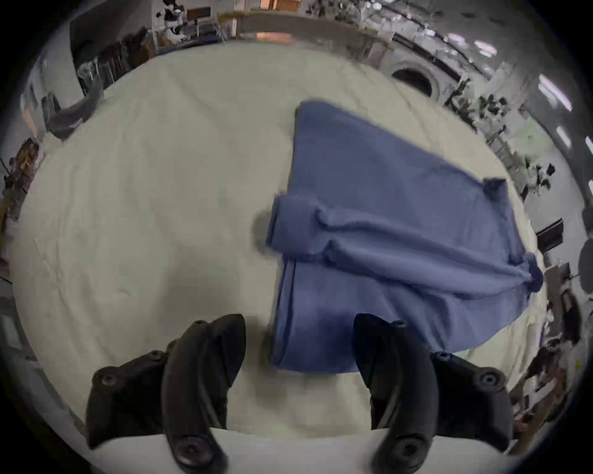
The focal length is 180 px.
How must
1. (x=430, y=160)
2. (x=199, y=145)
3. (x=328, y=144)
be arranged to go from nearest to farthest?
(x=199, y=145), (x=328, y=144), (x=430, y=160)

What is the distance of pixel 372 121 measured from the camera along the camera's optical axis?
19.0 cm

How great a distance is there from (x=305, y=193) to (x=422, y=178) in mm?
157

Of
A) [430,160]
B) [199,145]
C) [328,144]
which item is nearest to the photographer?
[199,145]

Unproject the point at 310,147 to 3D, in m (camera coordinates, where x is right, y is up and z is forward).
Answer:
(0.013, 0.083, 0.148)

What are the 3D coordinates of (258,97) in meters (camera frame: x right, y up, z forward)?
(-0.044, 0.165, 0.161)

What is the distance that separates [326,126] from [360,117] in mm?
72

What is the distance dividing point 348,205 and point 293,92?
174mm

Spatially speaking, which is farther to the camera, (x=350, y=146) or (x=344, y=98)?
(x=344, y=98)

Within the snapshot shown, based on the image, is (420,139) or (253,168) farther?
(420,139)

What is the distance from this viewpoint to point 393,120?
210 mm

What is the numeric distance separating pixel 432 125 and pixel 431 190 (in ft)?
0.83

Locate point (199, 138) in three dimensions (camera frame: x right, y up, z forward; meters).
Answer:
(-0.088, 0.090, 0.128)

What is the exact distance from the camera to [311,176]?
0.454 feet

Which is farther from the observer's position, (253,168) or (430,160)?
(430,160)

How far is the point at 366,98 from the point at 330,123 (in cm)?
14.3

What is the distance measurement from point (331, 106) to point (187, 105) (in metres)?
0.18

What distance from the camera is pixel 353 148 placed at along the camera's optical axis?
15.9cm

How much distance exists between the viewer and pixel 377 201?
0.14 m

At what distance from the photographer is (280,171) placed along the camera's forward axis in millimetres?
134

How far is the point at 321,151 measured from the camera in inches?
5.83

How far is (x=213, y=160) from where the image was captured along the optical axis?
0.407 feet

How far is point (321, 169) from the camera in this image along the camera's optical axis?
142mm
